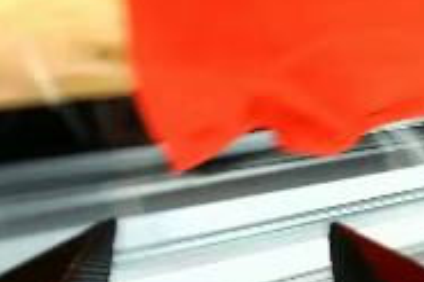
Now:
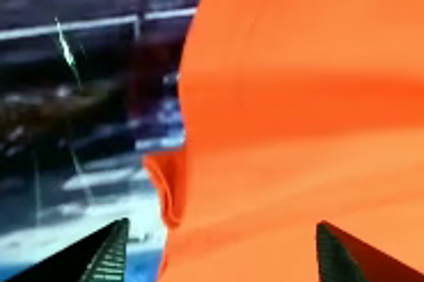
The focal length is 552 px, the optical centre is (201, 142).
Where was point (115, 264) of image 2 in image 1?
on the gripper
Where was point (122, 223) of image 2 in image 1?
on the gripper
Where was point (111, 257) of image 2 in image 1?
on the gripper
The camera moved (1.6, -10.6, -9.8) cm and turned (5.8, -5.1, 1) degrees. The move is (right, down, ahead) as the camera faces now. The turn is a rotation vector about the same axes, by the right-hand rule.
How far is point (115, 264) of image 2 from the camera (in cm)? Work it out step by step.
In image 1: it moves with the camera, so can't triangulate
Depth ≈ 13.7 cm
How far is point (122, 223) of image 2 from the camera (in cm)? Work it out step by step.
In image 1: it moves with the camera, so can't triangulate
Depth ≈ 15.4 cm
